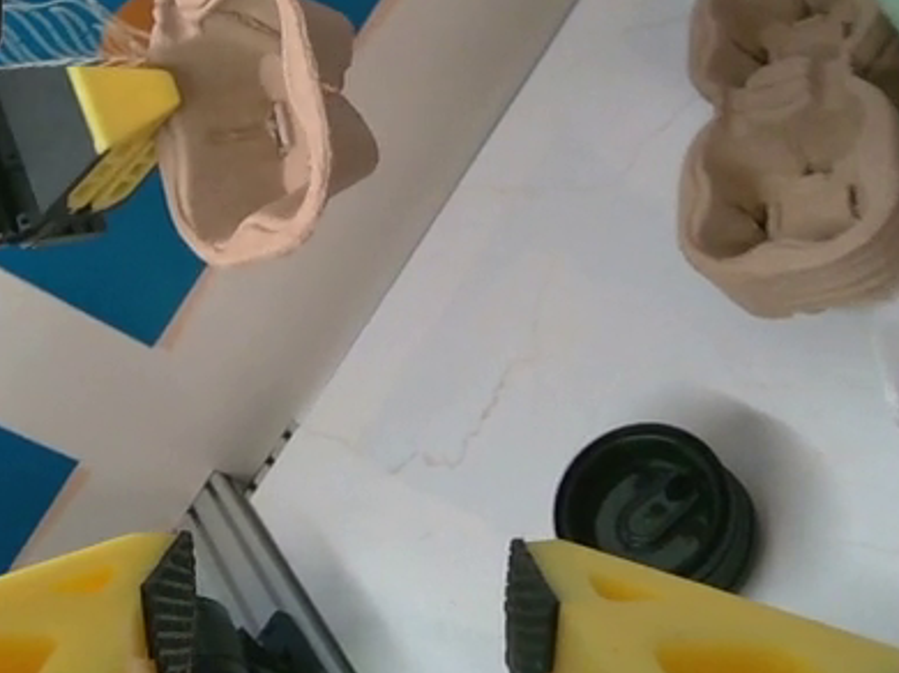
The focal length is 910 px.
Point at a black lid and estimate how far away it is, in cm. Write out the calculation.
Pixel: (648, 494)
Edge pixels: (570, 467), (756, 527)
Size in pixels = √((756 − 570)² + (527 − 467)²) = 195 px
Real size ≈ 9.2 cm
Depth = focal length × real size ÷ size in pixels = 910 × 9.2 ÷ 195 = 42.9 cm
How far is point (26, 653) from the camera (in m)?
0.071
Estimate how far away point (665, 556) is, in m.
0.440
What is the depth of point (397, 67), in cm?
86.4
